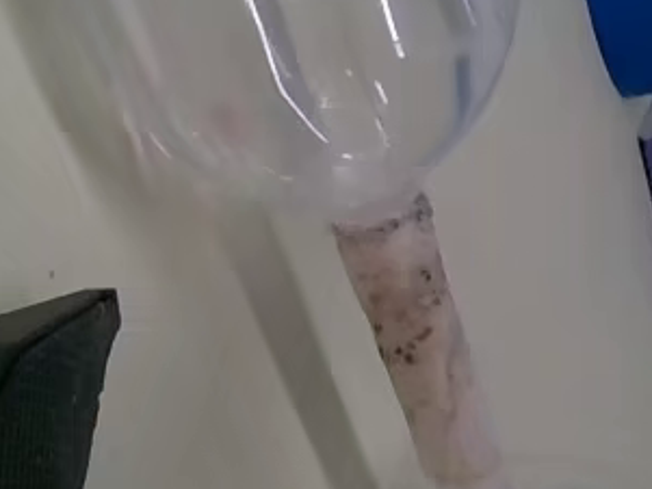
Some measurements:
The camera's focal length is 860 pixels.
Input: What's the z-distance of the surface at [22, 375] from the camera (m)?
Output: around 0.073 m
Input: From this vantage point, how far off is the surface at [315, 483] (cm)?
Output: around 16.2 cm
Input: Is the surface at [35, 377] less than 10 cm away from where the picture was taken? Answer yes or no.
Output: yes
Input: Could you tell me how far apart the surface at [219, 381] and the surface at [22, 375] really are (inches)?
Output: around 2.7 in
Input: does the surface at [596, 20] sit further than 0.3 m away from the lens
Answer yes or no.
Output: yes
